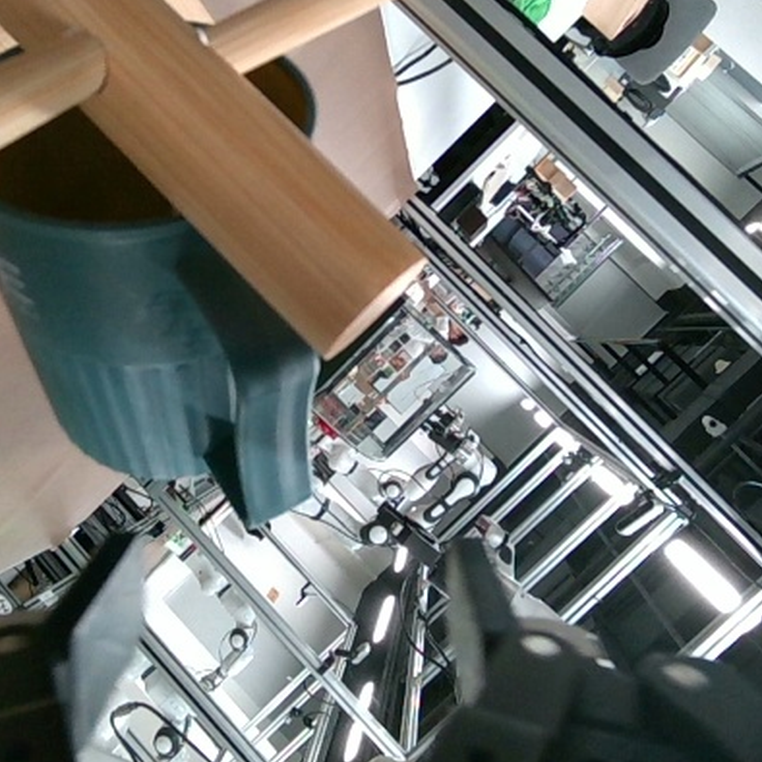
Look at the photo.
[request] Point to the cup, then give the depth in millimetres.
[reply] (107, 325), 152mm
